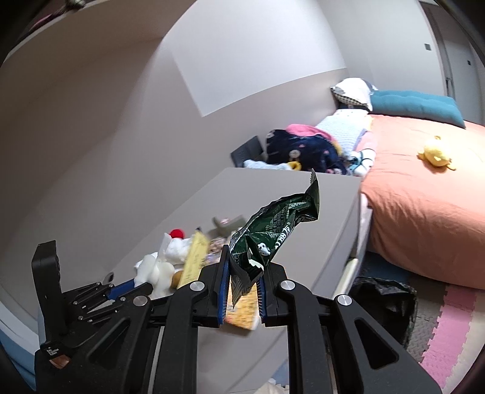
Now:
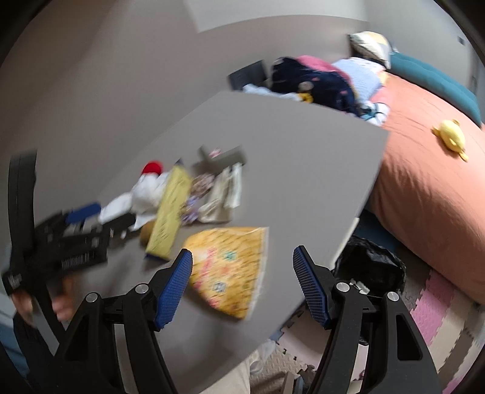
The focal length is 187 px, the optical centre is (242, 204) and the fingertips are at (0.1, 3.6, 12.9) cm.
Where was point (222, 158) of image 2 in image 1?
[231, 224]
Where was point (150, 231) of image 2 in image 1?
[179, 277]
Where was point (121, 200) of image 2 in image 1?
[154, 256]
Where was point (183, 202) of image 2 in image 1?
[203, 258]
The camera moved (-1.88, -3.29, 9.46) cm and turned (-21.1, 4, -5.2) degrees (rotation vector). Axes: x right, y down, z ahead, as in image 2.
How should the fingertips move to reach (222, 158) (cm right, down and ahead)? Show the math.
Same point in image 1: (231, 224)
Lens distortion: small
With the camera's turn undone = (231, 224) rotated by (21.1, -4, 5.2) degrees = (219, 152)
Disparity in y = 152 - 158 = -6 px, too small to triangulate
Depth ≈ 26.9 cm
Right of the camera = (x - centre x) · depth / focal length = (222 - 242) · 26.9 / 187 = -2.9 cm
Down from the camera = (y - centre y) · depth / focal length = (158 - 204) · 26.9 / 187 = -6.6 cm
Offset = (right, down, depth) - fingertips = (-2.9, -6.6, 26.9) - (0.1, 3.6, 12.9) = (-3.0, -10.2, 14.0) cm
Between the fingers? no
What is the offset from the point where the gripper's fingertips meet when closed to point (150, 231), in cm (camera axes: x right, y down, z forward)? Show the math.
Same point in image 1: (179, 277)
Lens distortion: too large to triangulate
Depth ≈ 23.3 cm
Right of the camera ≈ -12.7 cm
Down from the camera ≈ 3.8 cm
Offset = (right, down, depth) - fingertips = (-12.7, 3.8, 23.3) - (0.1, 3.6, 12.9) = (-12.8, 0.2, 10.4) cm
Between the fingers? no
